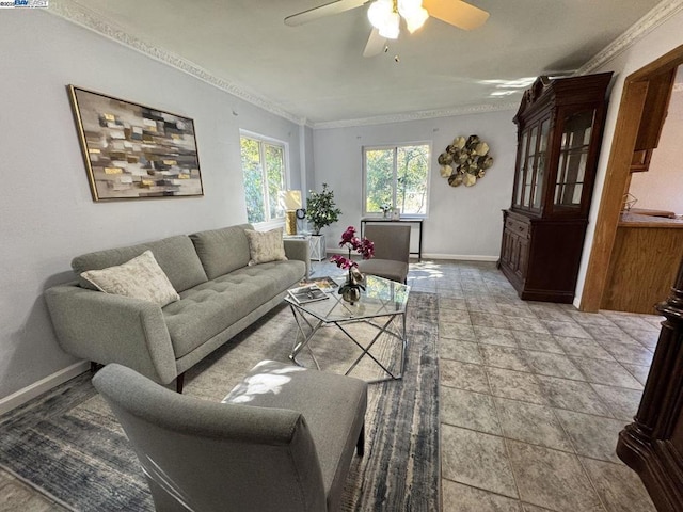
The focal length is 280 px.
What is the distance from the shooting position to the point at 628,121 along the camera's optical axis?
7.91 feet

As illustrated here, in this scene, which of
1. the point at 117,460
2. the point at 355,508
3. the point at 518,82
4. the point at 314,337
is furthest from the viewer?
the point at 518,82

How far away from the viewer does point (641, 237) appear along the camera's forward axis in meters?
2.67

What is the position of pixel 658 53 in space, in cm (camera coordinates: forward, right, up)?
(205, 230, 146)

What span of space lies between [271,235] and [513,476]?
9.28 ft

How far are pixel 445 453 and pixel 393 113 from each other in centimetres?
470

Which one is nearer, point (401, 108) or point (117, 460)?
point (117, 460)

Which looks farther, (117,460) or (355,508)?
(117,460)

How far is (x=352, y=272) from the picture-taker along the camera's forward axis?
208cm

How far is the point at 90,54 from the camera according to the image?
6.60 feet

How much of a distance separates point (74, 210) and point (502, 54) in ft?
12.4

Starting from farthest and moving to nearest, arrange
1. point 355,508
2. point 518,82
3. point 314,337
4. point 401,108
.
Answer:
point 401,108
point 518,82
point 314,337
point 355,508

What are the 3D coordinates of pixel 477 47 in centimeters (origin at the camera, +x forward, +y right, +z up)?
(250, 120, 184)

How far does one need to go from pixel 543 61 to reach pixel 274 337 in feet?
12.2

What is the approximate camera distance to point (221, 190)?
3311 millimetres

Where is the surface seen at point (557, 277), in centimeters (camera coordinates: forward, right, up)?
(302, 231, -23)

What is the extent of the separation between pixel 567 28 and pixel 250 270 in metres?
3.38

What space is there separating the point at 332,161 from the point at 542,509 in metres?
5.17

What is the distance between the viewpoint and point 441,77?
125 inches

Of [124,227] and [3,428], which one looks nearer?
[3,428]

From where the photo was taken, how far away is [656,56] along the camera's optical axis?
207 cm

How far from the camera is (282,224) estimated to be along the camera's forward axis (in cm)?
468

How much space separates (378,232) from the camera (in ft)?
11.4
